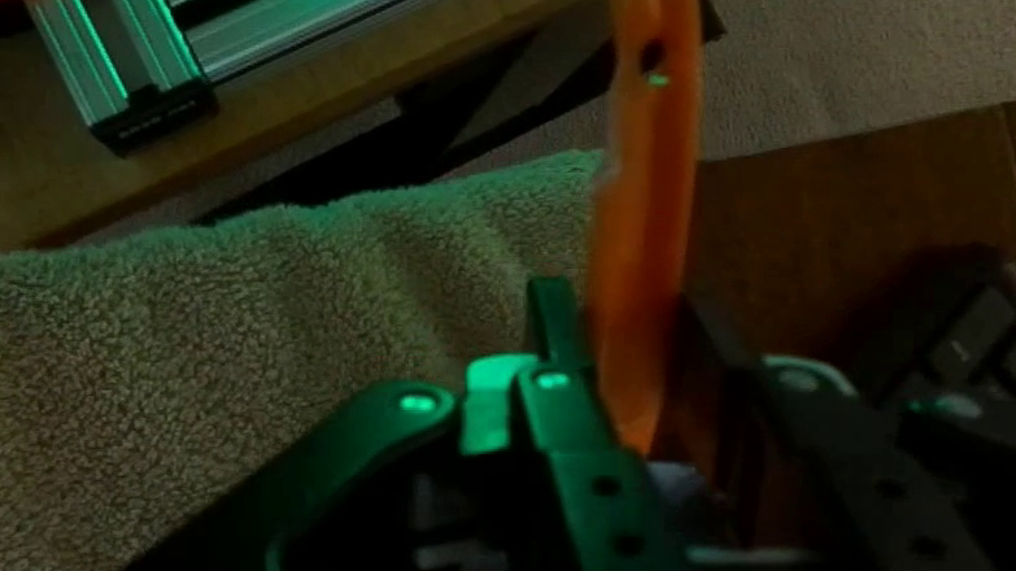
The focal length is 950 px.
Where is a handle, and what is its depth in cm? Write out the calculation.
Location: (652, 160)
Edges: (595, 208), (692, 217)
Apparent size = sqrt((692 - 595)**2 + (217 - 208)**2) = 97 px
Physical size ~ 1.6 cm
Depth = focal length * physical size / apparent size = 950 * 1.6 / 97 = 15.7 cm
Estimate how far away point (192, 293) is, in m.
0.27
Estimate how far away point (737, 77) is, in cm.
114.6
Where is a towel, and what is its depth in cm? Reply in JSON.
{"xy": [125, 392], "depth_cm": 26.7}
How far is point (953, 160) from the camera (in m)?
0.33
